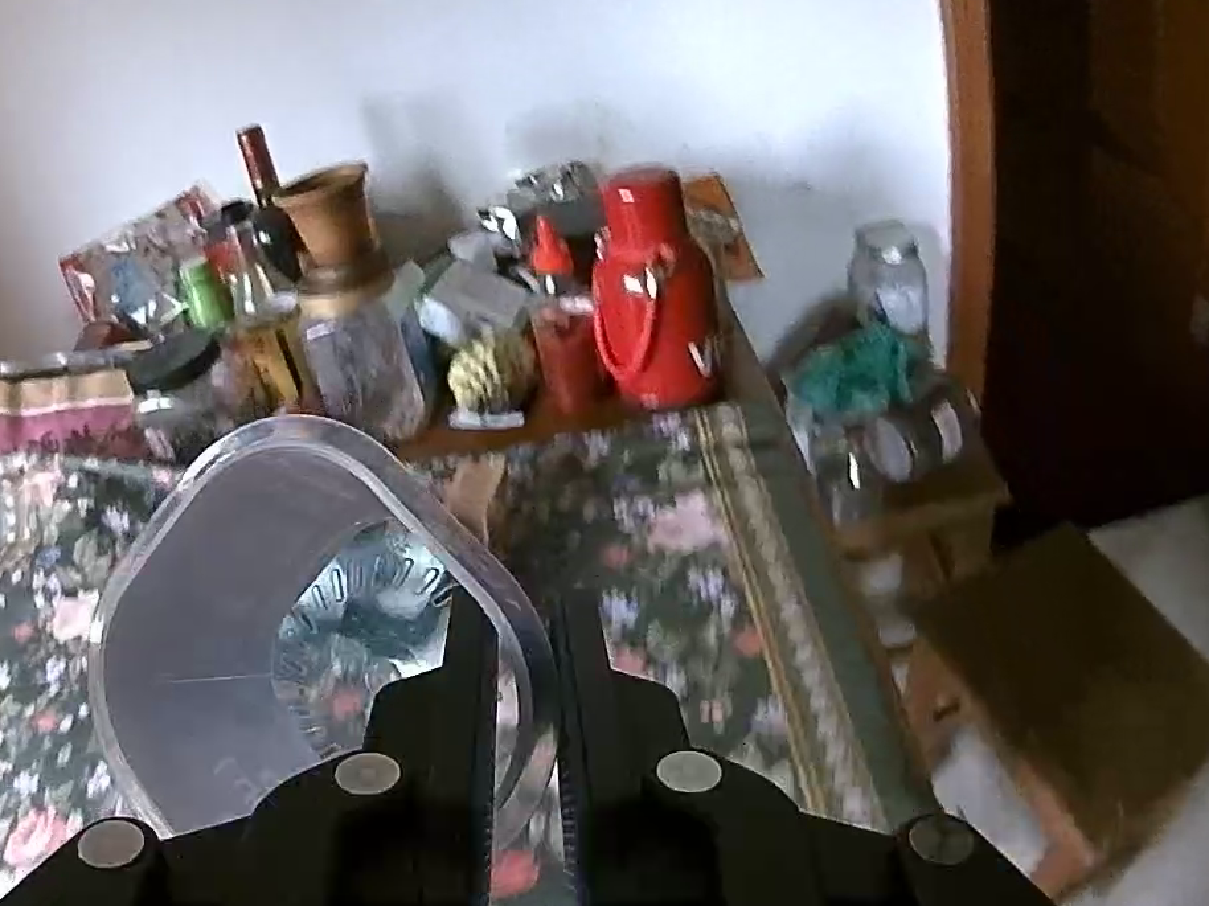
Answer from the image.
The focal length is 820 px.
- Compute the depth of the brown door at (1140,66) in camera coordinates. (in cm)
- 115.9cm.
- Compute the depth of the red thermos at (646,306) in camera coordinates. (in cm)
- 61.4cm.
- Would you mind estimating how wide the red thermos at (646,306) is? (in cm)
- 9.9cm.
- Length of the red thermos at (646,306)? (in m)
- 0.194m.
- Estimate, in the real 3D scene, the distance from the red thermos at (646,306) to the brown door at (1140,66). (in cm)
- 142.7cm.
